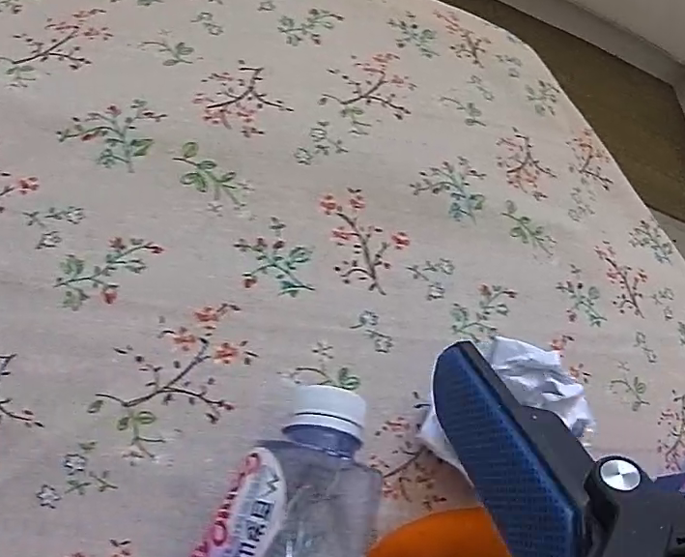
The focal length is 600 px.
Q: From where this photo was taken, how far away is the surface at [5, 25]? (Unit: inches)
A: The surface at [5, 25] sits about 12.3 inches away.
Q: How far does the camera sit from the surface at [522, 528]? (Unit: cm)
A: Close to 8.6 centimeters.
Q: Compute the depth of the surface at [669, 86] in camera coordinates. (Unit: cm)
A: 114.9 centimeters, roughly.
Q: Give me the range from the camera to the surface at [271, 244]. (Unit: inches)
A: It's 12.1 inches away.
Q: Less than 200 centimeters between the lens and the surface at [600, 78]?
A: Yes.
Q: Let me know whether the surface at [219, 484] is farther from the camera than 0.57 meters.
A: No.
